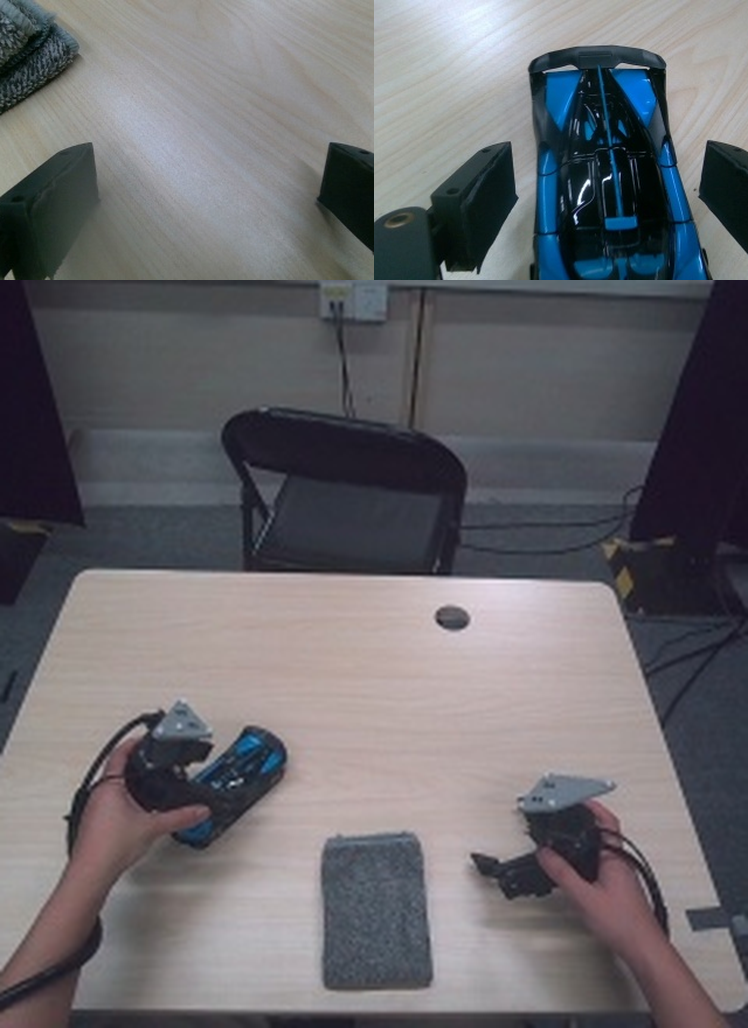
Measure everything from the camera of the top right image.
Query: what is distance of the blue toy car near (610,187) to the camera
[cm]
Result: 8.8cm
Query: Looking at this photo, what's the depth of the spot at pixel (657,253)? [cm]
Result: 9.0cm
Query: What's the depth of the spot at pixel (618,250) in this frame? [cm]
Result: 8.7cm
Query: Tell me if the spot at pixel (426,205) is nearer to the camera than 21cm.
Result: Yes
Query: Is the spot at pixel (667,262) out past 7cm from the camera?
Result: Yes
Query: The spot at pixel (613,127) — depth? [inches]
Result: 3.9in
